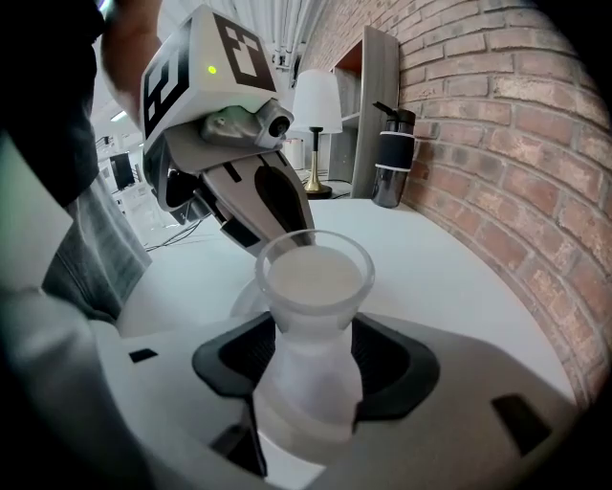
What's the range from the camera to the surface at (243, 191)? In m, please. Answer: Approximately 0.081 meters.
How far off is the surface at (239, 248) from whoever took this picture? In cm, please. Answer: Approximately 22.0 centimeters.
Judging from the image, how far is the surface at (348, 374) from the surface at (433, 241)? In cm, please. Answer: Approximately 29.2 centimeters.
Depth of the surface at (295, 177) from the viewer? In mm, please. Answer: Approximately 133 millimeters.
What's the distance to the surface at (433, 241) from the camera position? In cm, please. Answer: Approximately 24.5 centimeters.
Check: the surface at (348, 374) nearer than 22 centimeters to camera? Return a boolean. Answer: True
